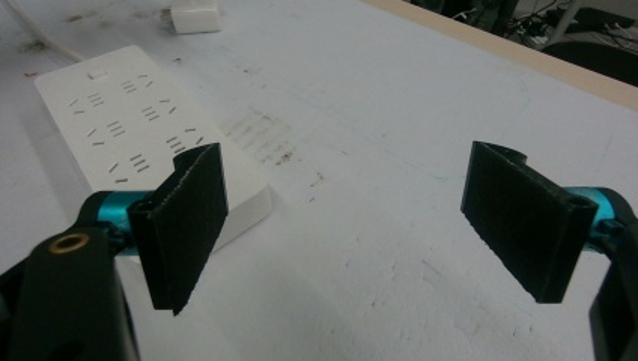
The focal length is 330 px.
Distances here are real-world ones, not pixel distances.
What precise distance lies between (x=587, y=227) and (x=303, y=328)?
0.470ft

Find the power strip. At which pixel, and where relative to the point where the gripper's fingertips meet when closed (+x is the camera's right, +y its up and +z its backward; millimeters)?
(142, 128), offset (-133, 43, -117)

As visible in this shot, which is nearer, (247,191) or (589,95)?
(247,191)

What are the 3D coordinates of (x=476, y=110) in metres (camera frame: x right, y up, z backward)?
(0.142, 0.063, -0.294)

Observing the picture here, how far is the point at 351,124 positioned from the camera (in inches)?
10.98

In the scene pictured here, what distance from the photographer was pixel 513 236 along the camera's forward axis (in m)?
0.089

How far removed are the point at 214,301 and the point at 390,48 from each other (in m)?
0.305

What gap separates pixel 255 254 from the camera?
0.203 meters

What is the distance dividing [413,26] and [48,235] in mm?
405

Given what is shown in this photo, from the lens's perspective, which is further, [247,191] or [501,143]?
[501,143]

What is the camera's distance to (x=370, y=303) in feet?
0.611

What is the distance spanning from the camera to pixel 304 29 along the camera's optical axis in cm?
38.1

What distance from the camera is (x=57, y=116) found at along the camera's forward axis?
9.30 inches

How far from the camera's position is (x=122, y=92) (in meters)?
0.255

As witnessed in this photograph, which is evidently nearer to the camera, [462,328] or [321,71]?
[462,328]

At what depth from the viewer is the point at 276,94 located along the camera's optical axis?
0.996 ft

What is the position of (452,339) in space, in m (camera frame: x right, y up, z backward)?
(0.072, -0.086, -0.175)

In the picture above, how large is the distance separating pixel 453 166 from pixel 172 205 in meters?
0.224
